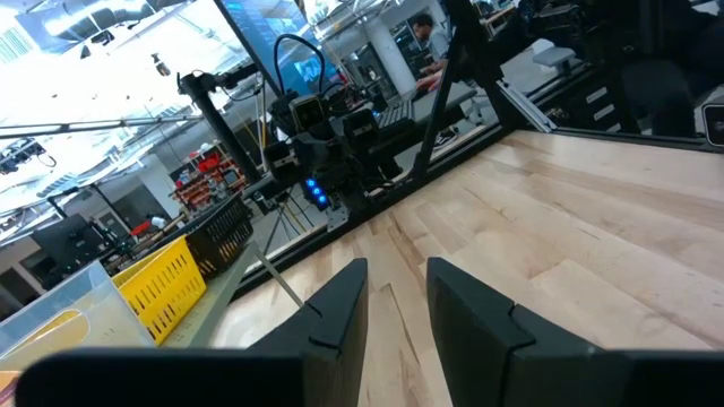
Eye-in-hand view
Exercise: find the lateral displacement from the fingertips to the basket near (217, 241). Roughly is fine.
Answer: 17 cm to the left.
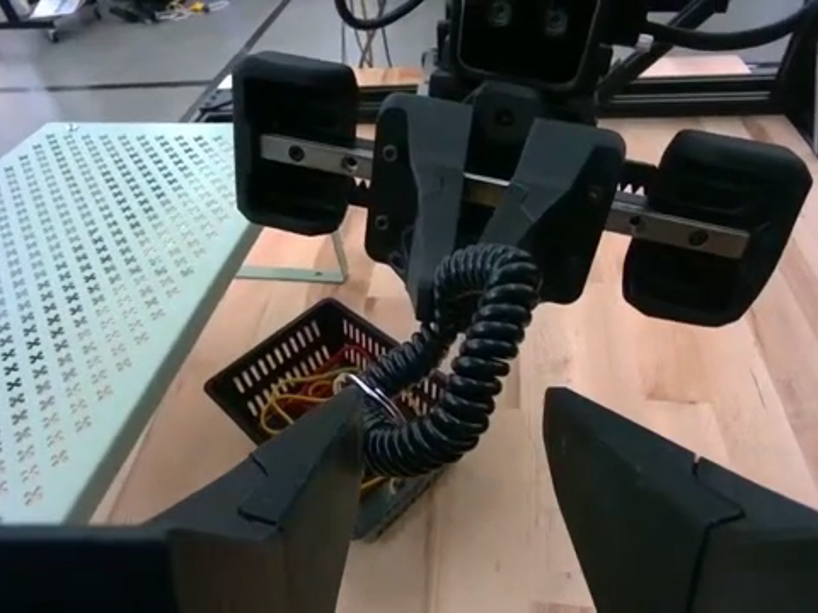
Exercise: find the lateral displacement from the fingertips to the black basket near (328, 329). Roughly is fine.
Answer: 7 cm to the left.
